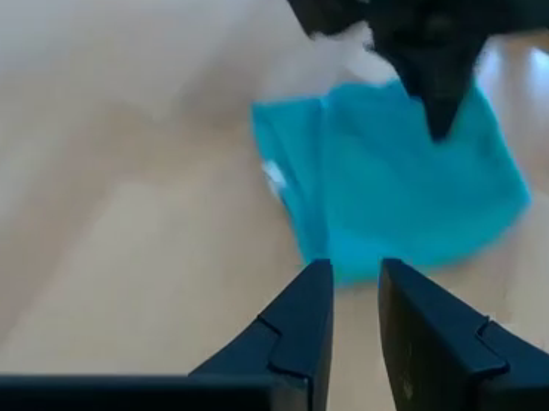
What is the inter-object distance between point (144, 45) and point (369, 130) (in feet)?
0.597

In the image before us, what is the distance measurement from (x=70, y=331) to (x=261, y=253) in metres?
0.120

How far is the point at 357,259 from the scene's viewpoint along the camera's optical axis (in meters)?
0.321

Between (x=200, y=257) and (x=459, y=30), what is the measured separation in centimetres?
20.6

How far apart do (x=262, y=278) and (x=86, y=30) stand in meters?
0.226

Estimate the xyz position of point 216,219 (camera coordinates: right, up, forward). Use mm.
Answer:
(-37, -9, 321)

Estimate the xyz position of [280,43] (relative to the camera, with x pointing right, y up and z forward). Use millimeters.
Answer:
(6, 135, 398)

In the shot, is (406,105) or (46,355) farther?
(406,105)

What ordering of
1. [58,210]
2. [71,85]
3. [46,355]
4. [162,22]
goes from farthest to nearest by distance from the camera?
[162,22], [71,85], [58,210], [46,355]

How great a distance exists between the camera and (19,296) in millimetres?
277

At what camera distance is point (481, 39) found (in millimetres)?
261

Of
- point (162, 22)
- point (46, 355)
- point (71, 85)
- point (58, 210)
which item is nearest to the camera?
point (46, 355)

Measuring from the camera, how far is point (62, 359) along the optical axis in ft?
0.880

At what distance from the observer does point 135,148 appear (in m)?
0.330

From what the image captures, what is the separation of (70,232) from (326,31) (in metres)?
0.193

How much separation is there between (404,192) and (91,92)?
0.234 m

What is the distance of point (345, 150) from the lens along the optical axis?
0.352 metres

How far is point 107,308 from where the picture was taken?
0.933ft

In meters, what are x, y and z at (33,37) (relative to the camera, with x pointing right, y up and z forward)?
(-0.170, 0.119, 0.350)

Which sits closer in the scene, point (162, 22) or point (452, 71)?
point (452, 71)

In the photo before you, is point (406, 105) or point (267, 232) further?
point (406, 105)

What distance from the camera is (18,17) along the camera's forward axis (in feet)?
1.163

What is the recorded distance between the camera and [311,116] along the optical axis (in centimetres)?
35.8
